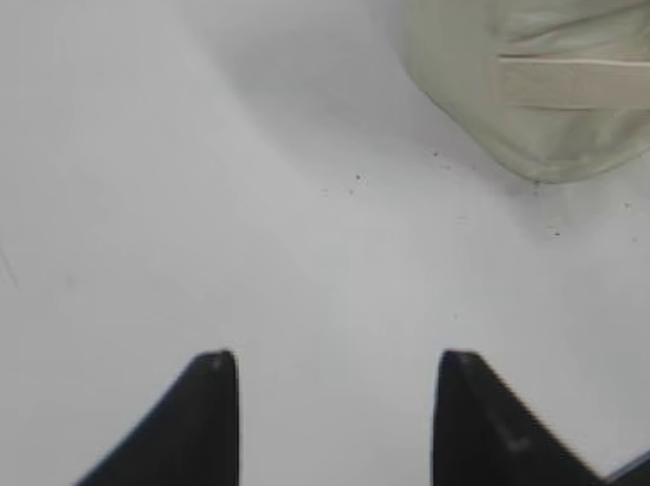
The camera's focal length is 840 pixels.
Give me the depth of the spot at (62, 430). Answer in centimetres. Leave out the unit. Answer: 39.7
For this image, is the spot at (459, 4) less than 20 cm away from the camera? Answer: no
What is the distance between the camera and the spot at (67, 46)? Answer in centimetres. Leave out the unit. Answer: 53.8
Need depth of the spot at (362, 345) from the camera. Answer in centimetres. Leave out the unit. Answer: 40.7
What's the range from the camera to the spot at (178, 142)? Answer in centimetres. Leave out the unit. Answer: 48.6
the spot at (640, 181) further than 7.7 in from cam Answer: yes
